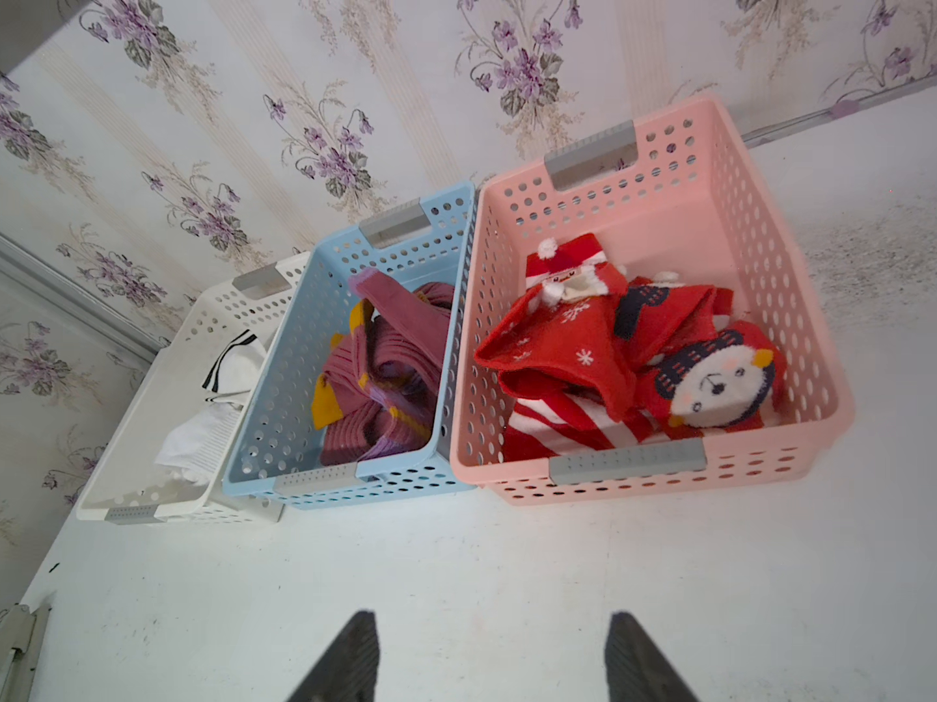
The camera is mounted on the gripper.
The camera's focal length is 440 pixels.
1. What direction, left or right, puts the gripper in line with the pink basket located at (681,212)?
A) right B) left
A
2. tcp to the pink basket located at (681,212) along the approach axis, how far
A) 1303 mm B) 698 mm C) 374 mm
C
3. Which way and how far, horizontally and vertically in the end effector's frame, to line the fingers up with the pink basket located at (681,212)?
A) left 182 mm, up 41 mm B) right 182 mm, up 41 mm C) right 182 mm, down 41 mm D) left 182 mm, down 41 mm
B
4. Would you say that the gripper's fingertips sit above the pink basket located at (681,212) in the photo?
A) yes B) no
B
